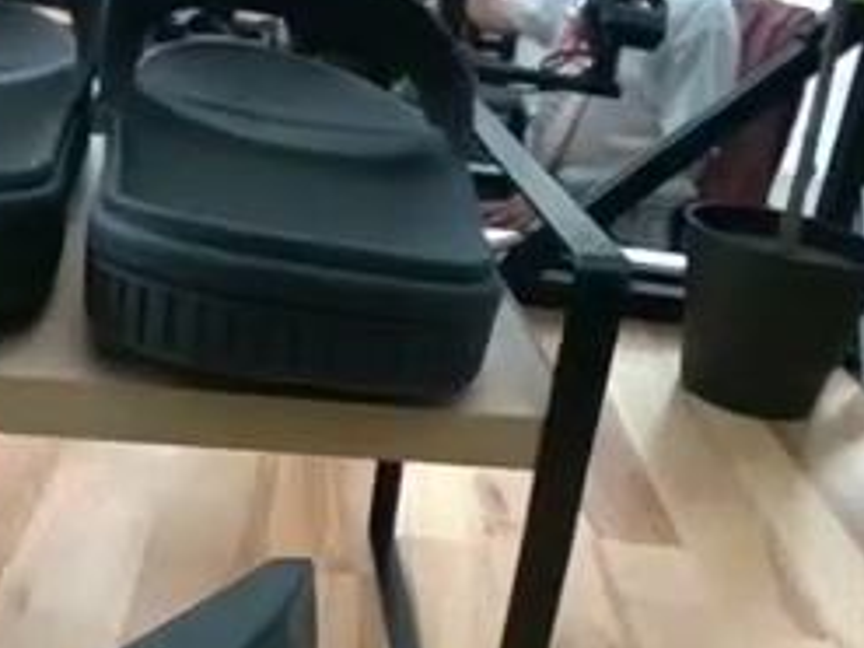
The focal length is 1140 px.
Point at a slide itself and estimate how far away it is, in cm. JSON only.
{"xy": [292, 271], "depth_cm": 20.8}
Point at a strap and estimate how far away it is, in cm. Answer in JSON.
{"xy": [348, 8], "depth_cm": 29.3}
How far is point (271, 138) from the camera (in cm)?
26.3
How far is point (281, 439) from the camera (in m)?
0.22
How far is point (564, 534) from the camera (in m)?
0.24
